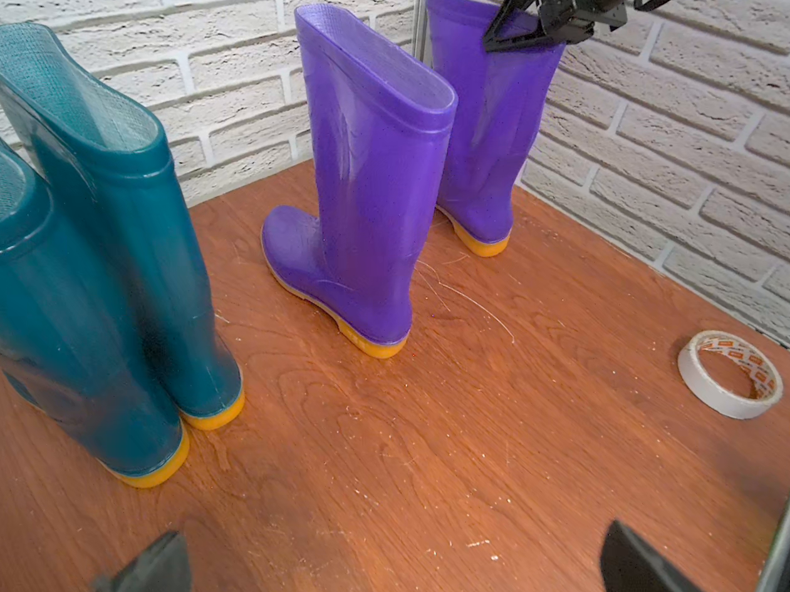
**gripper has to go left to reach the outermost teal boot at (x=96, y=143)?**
yep

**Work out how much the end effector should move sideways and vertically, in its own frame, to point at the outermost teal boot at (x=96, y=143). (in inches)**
left 5.6, then up 2.4

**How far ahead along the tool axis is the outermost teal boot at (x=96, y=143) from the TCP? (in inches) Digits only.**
5.8

